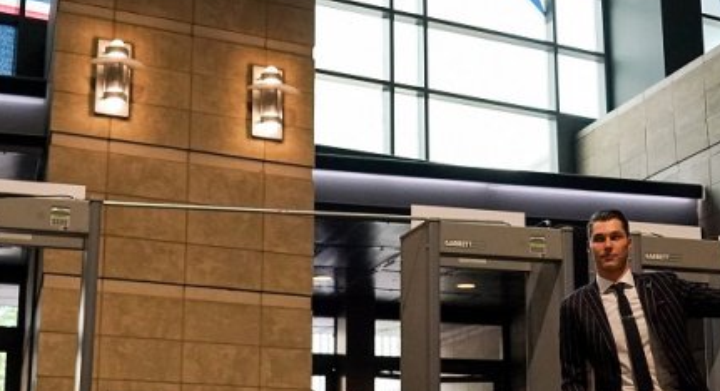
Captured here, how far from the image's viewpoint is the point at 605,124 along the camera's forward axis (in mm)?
13876

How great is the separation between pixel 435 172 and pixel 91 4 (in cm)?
432

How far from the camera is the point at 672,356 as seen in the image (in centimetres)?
419

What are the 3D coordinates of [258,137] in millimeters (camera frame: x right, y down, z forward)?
(-721, -408, 8298)

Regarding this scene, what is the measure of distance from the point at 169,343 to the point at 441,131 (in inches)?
274

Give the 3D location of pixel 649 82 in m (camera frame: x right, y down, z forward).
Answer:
(3.58, -1.40, 14.18)

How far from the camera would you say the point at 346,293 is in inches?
540

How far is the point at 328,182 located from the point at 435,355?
5329mm

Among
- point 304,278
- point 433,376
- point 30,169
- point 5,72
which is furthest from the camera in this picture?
point 5,72

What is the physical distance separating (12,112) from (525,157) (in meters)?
6.91

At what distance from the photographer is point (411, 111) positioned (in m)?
14.0

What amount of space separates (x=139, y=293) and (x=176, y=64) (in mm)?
1652

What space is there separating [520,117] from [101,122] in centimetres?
766

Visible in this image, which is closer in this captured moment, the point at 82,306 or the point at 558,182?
the point at 82,306

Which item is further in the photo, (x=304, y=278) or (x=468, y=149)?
(x=468, y=149)

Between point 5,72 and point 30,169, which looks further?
point 5,72

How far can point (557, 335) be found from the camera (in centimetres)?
602

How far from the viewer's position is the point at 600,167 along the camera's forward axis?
13.8m

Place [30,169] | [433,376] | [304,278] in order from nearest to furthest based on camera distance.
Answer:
[433,376], [304,278], [30,169]

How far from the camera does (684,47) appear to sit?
46.7 feet

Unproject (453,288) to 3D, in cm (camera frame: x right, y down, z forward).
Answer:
(108, 107, 1325)

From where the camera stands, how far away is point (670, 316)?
4.28 m

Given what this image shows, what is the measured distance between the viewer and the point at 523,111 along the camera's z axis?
14505 millimetres
